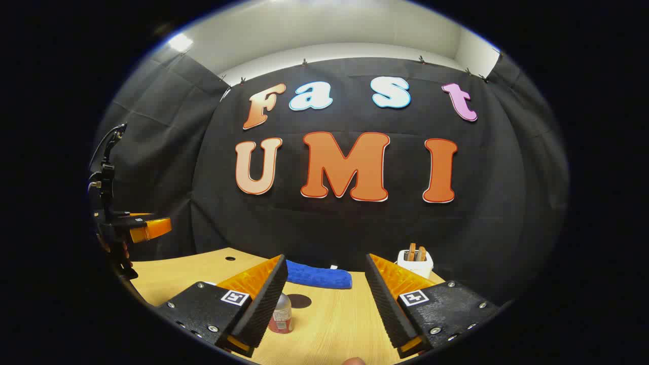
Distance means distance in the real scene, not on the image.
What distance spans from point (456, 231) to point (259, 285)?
70.4 cm

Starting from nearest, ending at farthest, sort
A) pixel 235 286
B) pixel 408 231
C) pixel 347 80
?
pixel 235 286 < pixel 408 231 < pixel 347 80

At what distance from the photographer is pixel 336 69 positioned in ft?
2.616

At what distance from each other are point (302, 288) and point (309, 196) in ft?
1.347

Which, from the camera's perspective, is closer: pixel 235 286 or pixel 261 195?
pixel 235 286

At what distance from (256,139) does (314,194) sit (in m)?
0.475

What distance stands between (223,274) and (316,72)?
1.363 metres

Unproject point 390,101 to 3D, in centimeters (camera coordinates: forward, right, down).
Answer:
(64.1, 31.1, -47.0)

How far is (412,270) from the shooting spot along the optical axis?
356mm

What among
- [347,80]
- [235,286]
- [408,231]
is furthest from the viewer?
[347,80]

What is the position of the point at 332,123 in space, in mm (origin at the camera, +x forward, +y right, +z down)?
(681, 31, -319)

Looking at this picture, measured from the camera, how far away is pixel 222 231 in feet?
2.456

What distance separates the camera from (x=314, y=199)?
0.647 metres

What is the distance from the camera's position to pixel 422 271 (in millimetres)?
344

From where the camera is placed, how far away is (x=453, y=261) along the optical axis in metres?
0.456

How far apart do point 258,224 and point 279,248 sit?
0.160 m

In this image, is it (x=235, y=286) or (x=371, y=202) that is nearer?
(x=235, y=286)

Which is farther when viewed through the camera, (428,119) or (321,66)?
(321,66)

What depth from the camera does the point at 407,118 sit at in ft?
1.948

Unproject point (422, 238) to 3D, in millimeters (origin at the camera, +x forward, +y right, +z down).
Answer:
(523, 373, 227)

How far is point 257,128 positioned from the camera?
2.610 feet

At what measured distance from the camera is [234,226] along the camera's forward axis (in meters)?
0.734

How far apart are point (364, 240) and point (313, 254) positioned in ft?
0.764
